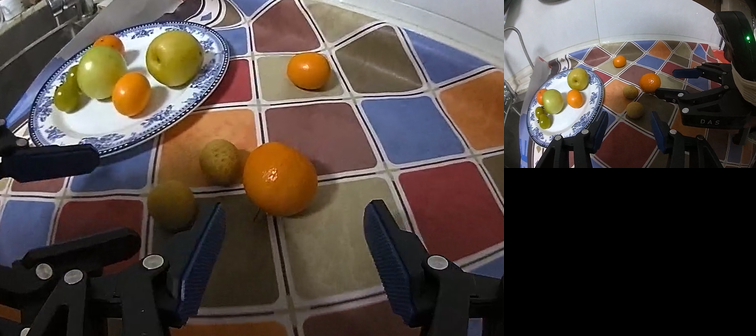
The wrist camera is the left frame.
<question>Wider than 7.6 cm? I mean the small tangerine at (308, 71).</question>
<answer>nope</answer>
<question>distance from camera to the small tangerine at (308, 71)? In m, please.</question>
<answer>0.228 m</answer>
